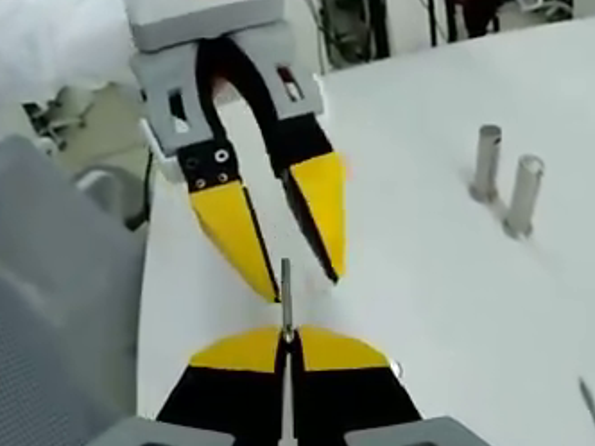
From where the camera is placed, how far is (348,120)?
1.454 feet

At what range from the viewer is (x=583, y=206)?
263mm

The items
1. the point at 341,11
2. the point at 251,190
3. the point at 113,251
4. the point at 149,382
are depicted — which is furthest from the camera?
the point at 341,11

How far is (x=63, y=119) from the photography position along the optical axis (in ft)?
9.83

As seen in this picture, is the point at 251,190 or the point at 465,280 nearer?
the point at 465,280

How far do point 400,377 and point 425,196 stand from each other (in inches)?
6.59

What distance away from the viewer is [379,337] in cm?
23.5

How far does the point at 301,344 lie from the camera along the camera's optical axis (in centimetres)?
10.6

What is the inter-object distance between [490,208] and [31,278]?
36.2 cm

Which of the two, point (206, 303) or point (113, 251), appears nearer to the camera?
point (206, 303)

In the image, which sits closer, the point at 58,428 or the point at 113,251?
the point at 58,428

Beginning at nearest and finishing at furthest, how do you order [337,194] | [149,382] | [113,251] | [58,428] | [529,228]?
[337,194] < [58,428] < [149,382] < [529,228] < [113,251]

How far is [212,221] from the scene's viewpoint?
0.14 m

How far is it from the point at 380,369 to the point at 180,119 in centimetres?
12.3

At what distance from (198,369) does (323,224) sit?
0.240 ft

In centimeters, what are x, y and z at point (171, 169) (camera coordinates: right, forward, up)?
(-5.1, 14.6, 2.1)

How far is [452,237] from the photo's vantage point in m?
0.28

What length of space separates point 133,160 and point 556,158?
7.879ft

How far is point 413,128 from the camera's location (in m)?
0.41

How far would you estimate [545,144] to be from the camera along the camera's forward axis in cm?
33.3

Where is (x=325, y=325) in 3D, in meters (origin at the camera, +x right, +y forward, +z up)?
(0.019, 0.251, -0.069)

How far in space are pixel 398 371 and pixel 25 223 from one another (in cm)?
28.1

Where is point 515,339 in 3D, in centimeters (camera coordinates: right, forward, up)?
(13.8, 20.7, -7.9)
